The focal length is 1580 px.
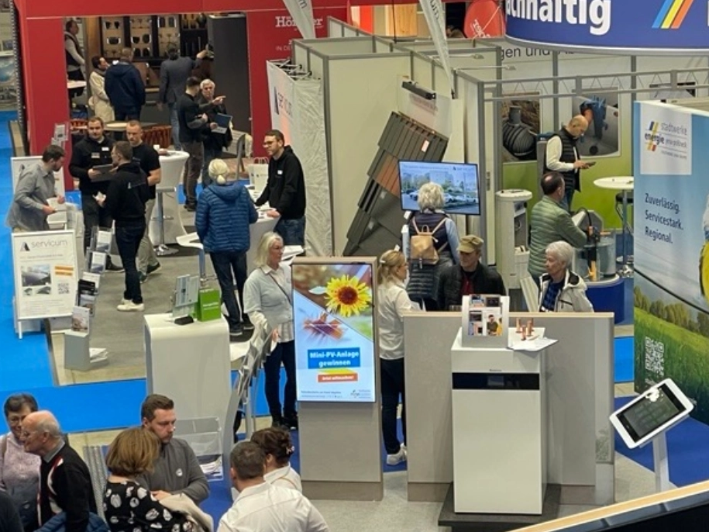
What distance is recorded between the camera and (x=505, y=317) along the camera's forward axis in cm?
736

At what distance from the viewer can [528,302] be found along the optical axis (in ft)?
31.4

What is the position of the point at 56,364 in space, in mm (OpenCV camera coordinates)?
(-2058, 679, 11049)

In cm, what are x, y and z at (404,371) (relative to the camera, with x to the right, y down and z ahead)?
(26, 55, 817)

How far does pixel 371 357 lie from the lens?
794 cm

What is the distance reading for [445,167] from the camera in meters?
11.0

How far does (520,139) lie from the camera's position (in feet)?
44.3

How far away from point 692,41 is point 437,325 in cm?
287

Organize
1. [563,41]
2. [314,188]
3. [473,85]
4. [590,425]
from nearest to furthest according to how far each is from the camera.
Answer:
[563,41]
[590,425]
[473,85]
[314,188]

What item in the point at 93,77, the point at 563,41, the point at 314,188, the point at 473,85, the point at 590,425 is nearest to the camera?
the point at 563,41

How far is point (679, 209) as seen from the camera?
9031 mm

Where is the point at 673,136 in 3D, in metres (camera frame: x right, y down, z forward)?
(1.83, -0.74, 8.99)

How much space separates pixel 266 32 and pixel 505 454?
11.4m

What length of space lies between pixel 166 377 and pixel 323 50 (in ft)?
20.0

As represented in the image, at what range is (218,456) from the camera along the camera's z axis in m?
8.66

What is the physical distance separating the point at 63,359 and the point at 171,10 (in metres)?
7.73

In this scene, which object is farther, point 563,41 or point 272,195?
point 272,195

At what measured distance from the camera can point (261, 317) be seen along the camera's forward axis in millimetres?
8568

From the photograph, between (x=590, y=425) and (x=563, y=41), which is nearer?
(x=563, y=41)

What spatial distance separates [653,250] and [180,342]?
2.93 meters

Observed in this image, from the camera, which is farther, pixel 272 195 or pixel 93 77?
pixel 93 77

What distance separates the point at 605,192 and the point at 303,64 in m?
2.95

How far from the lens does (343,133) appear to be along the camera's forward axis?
1295cm
